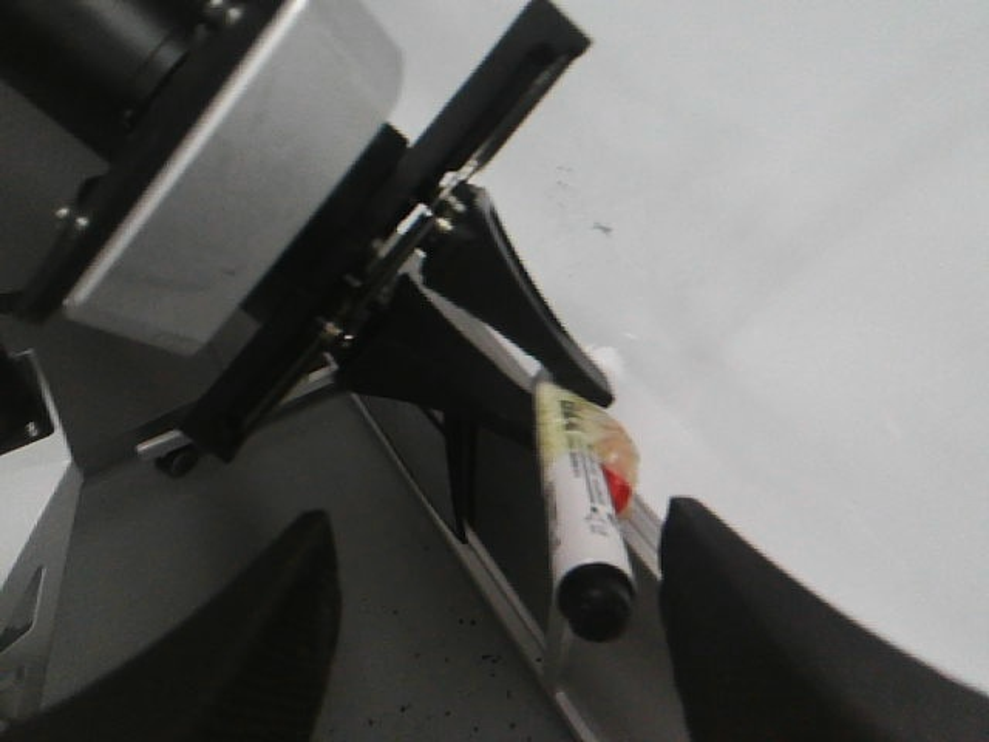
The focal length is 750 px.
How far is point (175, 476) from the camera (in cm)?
148.2
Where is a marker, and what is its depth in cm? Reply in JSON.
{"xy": [592, 571], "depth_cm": 14.4}
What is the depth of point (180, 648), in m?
0.075
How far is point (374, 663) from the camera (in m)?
1.190
